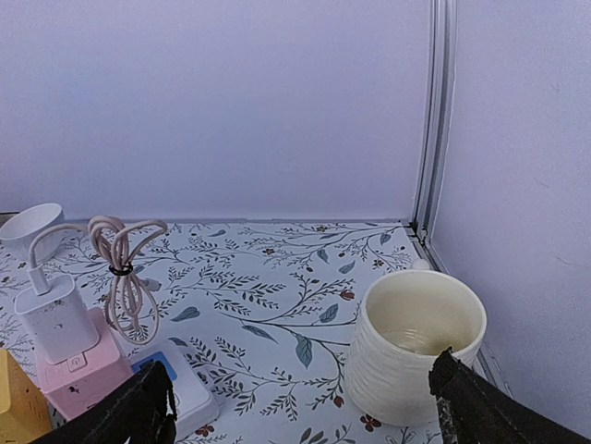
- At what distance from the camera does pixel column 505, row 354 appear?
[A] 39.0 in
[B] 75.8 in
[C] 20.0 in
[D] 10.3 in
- [D]
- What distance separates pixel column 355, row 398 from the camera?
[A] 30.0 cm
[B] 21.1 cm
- [B]
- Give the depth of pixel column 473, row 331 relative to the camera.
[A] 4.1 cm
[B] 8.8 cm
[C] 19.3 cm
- [C]
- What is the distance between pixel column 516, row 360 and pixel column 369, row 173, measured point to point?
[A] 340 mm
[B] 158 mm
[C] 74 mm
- [A]
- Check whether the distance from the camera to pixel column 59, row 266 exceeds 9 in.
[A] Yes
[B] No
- [A]
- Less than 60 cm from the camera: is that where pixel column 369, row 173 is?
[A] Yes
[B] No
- [A]
